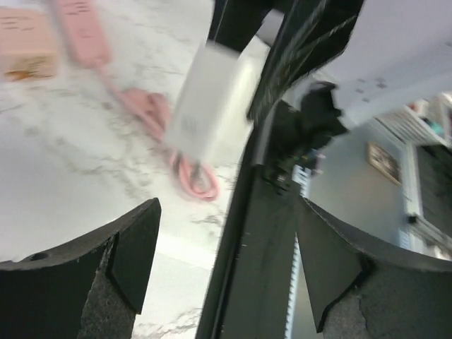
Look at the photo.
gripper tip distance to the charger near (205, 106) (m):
0.053
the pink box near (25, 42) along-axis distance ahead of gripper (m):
0.215
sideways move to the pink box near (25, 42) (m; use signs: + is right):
-0.220
